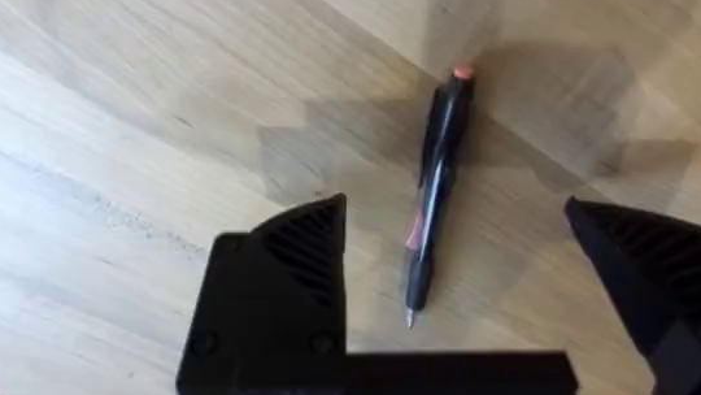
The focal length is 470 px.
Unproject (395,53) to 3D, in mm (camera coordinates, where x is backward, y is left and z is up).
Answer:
(-187, -18, 57)

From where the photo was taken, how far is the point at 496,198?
22.0cm

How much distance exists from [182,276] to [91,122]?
3.66 inches

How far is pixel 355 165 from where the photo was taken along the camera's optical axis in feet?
0.707

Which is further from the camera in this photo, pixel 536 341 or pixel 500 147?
pixel 536 341

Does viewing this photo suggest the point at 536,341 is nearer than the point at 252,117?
No

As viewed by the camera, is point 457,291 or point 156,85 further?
point 457,291

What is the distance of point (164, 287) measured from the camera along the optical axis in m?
0.264

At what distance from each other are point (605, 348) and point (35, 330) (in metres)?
0.338

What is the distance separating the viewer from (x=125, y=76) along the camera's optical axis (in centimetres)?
20.0

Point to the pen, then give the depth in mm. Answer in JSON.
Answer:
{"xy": [436, 192], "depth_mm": 211}

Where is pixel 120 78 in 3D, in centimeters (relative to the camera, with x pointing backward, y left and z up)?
(-20.0, 9.8, 5.1)

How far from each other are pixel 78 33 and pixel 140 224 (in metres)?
0.095

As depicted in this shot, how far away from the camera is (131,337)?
0.944 ft

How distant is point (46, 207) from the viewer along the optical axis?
0.787 feet

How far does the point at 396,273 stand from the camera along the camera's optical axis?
0.249m

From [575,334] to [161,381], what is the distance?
10.10 inches

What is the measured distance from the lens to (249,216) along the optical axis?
235 mm
